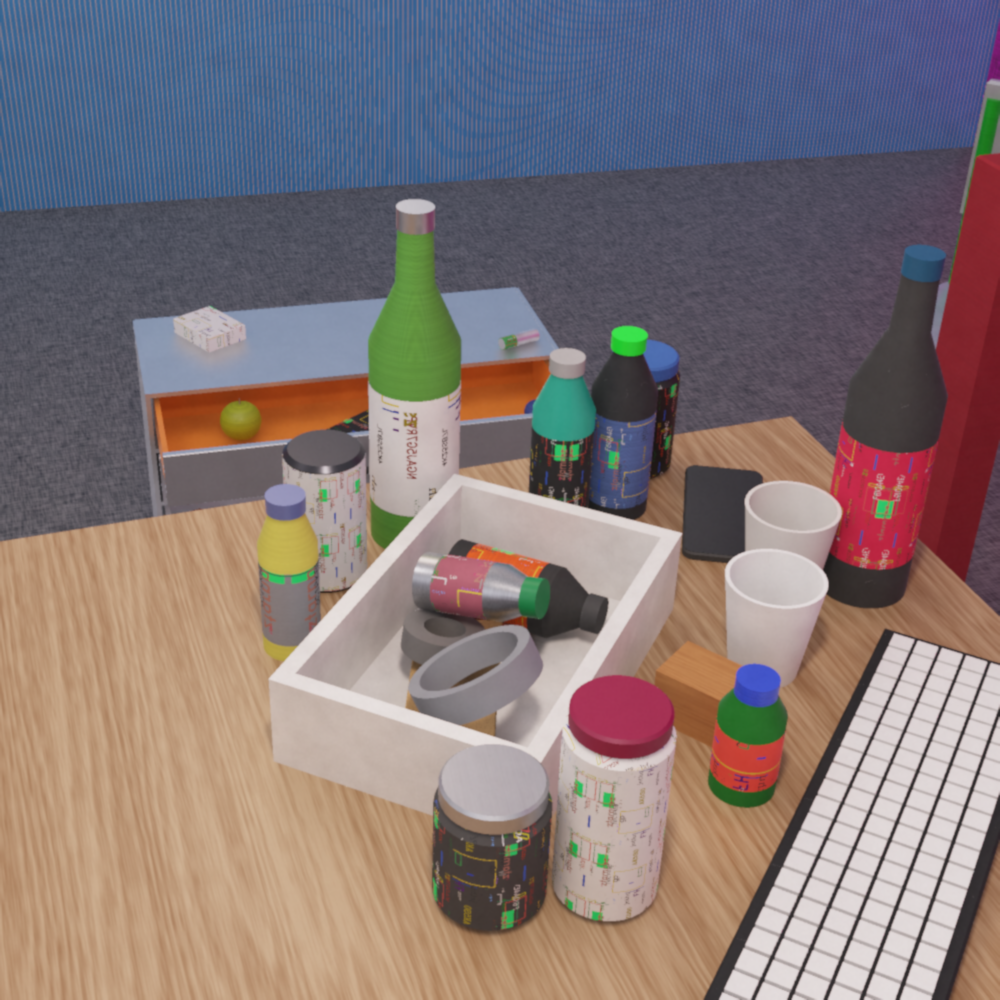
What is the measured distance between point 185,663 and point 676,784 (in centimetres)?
38.6

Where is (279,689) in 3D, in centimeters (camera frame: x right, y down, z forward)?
(-15.1, 13.0, 104.3)

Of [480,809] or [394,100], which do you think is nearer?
[480,809]

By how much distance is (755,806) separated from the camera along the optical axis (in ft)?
3.477

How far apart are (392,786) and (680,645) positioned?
286 mm

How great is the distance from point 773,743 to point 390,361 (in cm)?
42.6

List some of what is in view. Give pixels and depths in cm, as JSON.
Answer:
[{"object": "bottle", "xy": [477, 588], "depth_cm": 111.9}, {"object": "jar", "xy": [491, 837], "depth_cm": 91.3}]

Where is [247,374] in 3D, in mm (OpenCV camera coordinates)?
(-401, -199, 2420)

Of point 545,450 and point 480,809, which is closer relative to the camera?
point 480,809

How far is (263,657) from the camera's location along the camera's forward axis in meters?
1.181

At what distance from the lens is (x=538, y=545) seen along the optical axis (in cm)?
126.0

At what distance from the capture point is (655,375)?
4.456 ft

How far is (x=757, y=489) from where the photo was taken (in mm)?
1241

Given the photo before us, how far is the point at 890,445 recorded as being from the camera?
3.868 feet

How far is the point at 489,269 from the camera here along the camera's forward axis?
13.193ft

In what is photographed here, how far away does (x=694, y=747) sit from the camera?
1110mm

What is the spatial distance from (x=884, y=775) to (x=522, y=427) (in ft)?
4.415

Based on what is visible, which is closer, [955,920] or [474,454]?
[955,920]
